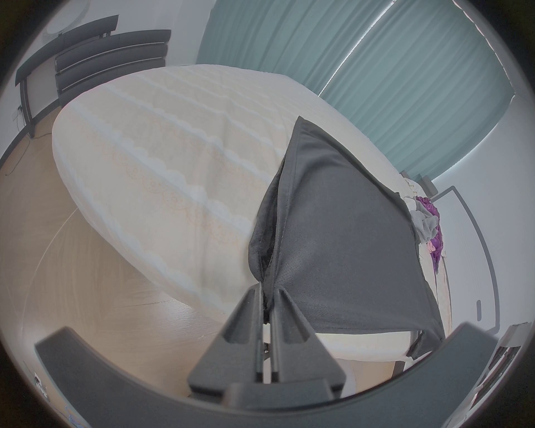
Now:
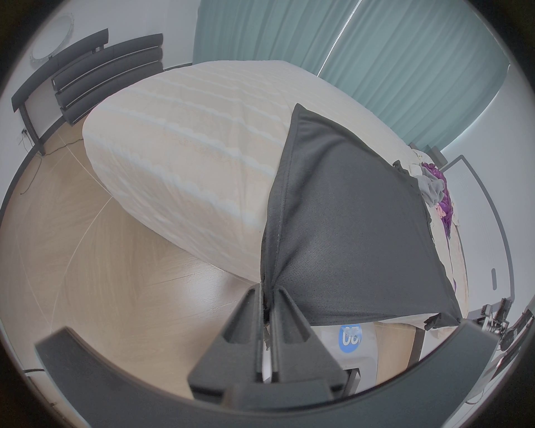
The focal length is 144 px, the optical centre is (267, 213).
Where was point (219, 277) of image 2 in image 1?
[189, 307]
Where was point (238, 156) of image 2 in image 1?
[202, 199]
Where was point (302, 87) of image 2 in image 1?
[302, 105]
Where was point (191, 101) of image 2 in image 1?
[162, 108]
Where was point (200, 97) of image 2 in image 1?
[175, 104]
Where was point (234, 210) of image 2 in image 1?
[187, 287]
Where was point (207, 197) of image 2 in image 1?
[151, 262]
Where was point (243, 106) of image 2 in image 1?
[226, 120]
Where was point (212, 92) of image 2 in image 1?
[193, 99]
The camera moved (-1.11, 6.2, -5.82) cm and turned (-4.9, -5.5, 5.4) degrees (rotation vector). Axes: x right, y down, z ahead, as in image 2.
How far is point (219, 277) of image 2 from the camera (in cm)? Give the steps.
In image 1: (189, 307)
Lens distortion: too large to triangulate
Estimated depth ≈ 49.6 cm
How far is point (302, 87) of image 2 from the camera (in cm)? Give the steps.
In image 1: (302, 105)
Lens distortion: too large to triangulate
Estimated depth ≈ 48.7 cm
